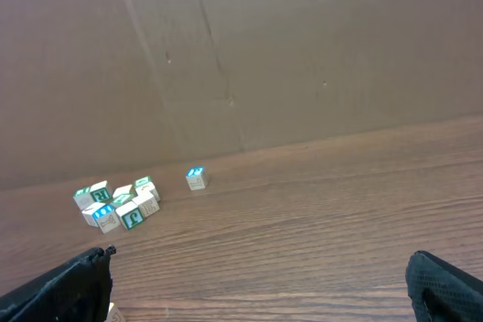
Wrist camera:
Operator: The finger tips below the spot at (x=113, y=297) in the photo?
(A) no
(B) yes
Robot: A
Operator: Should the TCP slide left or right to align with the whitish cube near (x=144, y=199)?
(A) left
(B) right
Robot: A
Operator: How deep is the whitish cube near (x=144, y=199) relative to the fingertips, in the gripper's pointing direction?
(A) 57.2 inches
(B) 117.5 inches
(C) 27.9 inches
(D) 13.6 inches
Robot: D
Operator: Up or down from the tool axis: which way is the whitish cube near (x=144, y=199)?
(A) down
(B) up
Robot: A
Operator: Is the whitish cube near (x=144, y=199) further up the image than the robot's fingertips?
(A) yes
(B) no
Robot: A
